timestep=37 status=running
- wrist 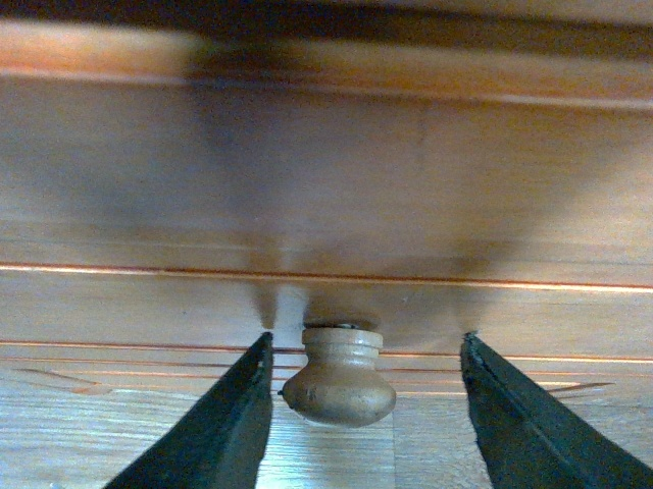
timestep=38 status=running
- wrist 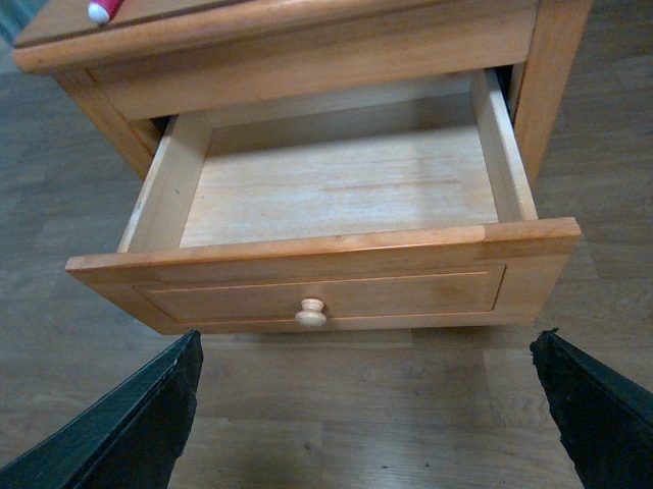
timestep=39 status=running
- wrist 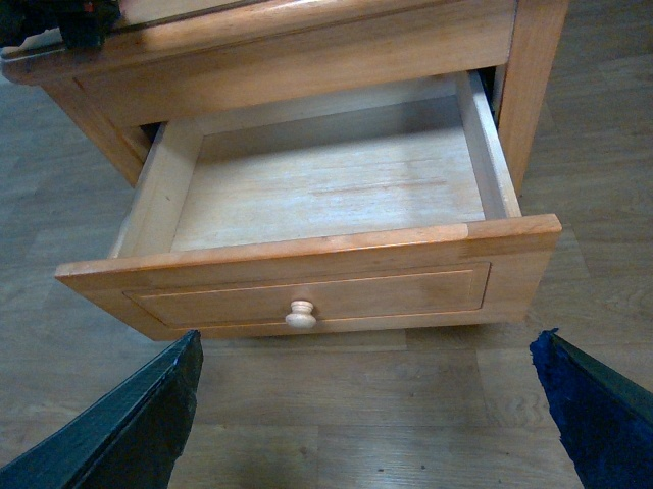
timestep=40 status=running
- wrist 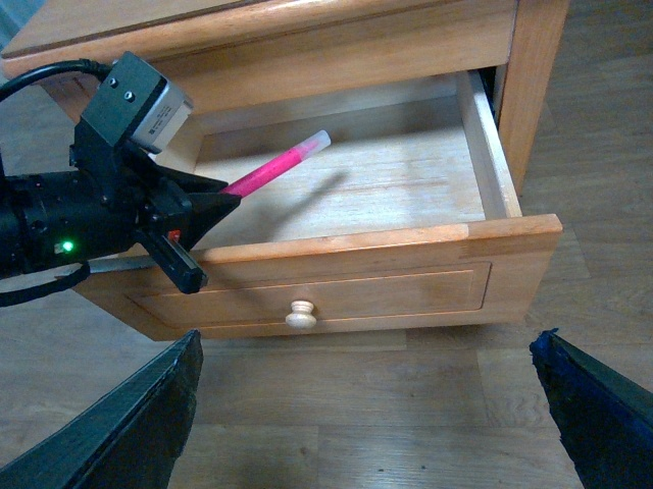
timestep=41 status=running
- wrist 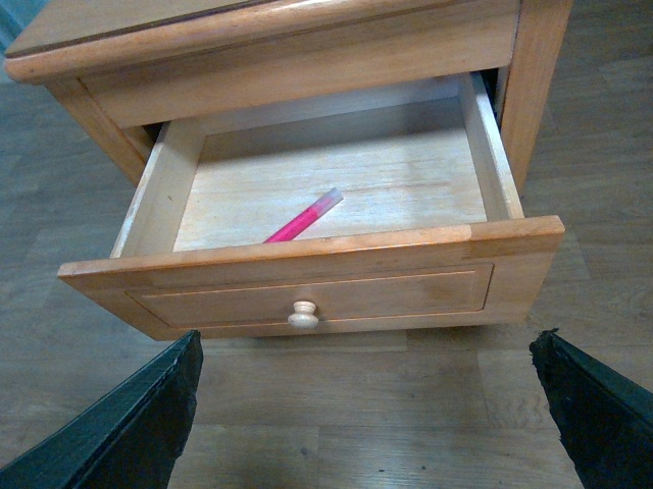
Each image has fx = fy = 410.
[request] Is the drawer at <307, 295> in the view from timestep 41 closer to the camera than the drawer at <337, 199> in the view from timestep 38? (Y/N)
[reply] Y
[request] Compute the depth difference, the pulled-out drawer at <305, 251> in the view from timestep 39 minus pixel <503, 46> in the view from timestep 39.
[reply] Roughly -0.053 m
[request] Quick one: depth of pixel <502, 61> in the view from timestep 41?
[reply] Roughly 0.333 m
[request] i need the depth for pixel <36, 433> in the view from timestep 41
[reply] Roughly 0.676 m
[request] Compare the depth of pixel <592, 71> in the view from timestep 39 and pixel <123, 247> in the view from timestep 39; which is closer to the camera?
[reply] Pixel <123, 247> in the view from timestep 39
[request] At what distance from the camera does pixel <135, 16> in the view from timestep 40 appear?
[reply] Roughly 0.324 m
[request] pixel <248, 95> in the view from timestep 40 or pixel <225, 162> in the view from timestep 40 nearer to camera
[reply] Pixel <248, 95> in the view from timestep 40
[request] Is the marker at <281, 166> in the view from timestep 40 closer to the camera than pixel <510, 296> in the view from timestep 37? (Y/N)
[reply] N
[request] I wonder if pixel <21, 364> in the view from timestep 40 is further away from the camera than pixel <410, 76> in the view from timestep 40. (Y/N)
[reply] Y
